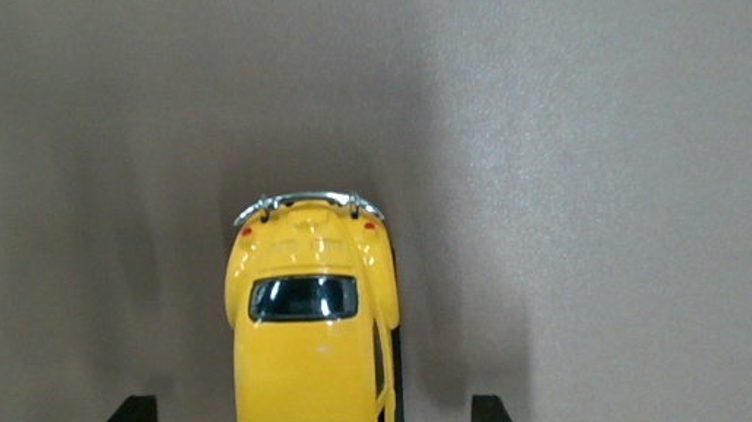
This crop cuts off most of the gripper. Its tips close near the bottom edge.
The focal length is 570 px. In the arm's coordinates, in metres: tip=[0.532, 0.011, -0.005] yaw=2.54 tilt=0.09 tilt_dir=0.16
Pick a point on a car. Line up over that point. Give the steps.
Car: pixel (314, 394)
Spot straight below the gripper: (315, 410)
Offset right in the picture: about 0.005 m
Offset up in the picture: about 0.021 m
Picture right, in the arm's axes = (cos(yaw), sin(yaw)) = (cos(2.54), sin(2.54)) = (-0.824, 0.566)
Picture up, in the arm's axes = (-sin(yaw), cos(yaw)) = (-0.566, -0.824)
Move = offset right * picture right + offset up * picture up = 0.005 * (-0.824, 0.566) + 0.021 * (-0.566, -0.824) = (-0.016, -0.014) m
Target = tip + move = (0.532, 0.011) + (-0.016, -0.014) = (0.516, -0.003) m
Distance to move = sqrt((-0.016)^2 + (-0.014)^2) = 0.021 m
Lined up before moving (within 0.02 m)? 0.021 >= 0.02, so no
